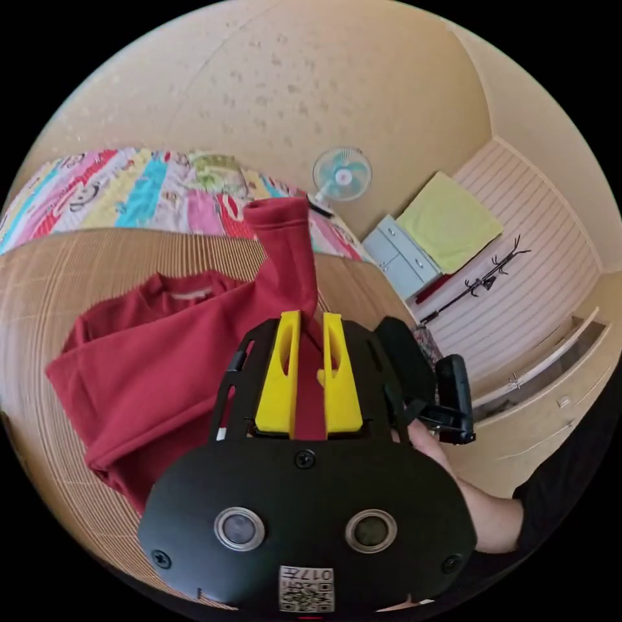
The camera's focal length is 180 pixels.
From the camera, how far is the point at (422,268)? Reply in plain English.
It's roughly 58.2 inches from the lens.
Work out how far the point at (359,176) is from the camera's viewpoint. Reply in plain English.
It's 32.9 inches away.
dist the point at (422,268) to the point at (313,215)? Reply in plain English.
Roughly 45.9 inches in a straight line.
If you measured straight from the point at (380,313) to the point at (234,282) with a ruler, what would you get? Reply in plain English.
Around 20.8 inches, point to point.
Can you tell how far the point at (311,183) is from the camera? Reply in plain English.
Close to 42.3 inches.
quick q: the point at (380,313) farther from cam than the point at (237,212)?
Yep
